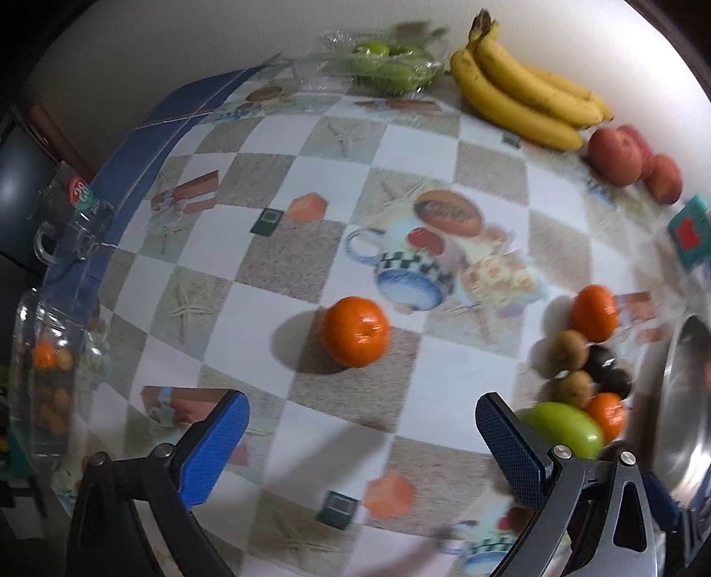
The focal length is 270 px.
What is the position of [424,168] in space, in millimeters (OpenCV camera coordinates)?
(52, -117, 196)

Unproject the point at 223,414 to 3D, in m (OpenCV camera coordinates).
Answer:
(-0.050, 0.037, 0.085)

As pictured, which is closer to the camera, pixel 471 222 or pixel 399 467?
pixel 399 467

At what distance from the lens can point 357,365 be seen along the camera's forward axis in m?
0.141

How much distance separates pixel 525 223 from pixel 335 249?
14.9cm

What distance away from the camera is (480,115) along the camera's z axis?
0.221 m

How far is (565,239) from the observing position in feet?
0.563

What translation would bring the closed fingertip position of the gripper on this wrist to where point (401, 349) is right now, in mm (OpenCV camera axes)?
(25, -13, 29)

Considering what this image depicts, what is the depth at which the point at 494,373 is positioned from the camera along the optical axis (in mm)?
151

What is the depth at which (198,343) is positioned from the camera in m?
0.168

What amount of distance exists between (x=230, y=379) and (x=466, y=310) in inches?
6.24

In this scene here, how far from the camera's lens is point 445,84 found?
245mm

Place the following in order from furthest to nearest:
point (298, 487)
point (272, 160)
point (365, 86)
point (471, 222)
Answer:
point (365, 86) → point (272, 160) → point (471, 222) → point (298, 487)

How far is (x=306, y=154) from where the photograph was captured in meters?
0.208

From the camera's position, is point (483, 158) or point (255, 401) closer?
point (255, 401)

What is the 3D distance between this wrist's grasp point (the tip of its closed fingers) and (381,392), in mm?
28

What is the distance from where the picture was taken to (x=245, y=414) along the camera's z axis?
10.2 cm

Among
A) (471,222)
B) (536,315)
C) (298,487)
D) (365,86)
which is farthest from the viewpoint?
(365,86)

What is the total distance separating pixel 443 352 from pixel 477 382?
28 mm

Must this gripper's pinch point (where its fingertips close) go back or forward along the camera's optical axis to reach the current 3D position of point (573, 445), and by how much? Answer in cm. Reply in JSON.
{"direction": "back", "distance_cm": 2.9}

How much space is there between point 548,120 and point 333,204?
246 mm

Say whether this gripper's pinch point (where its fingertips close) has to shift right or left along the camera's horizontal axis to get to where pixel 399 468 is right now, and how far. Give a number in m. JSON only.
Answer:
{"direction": "right", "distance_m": 0.023}

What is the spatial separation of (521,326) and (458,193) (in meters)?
0.110

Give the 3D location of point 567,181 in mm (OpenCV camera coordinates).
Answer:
(205, -129, 188)

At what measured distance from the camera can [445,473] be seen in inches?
5.34

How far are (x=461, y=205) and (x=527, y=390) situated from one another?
0.139 meters

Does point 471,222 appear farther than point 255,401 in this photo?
Yes
